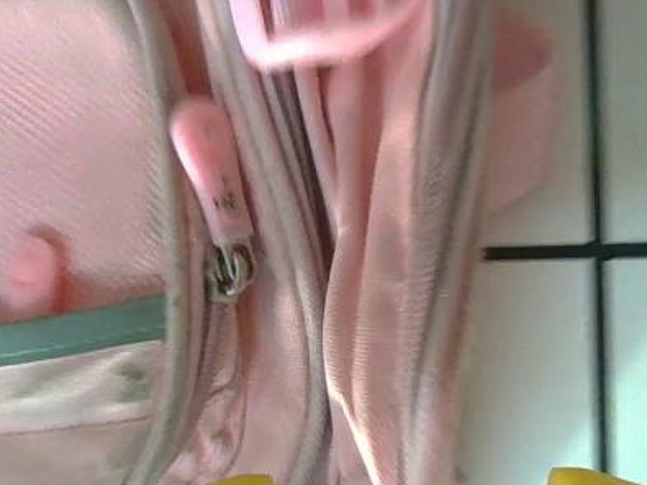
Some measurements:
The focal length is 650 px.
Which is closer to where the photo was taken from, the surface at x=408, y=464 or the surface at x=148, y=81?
surface at x=408, y=464
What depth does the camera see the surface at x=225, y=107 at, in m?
0.14
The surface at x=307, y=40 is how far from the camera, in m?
0.13
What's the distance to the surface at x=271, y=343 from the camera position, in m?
0.15
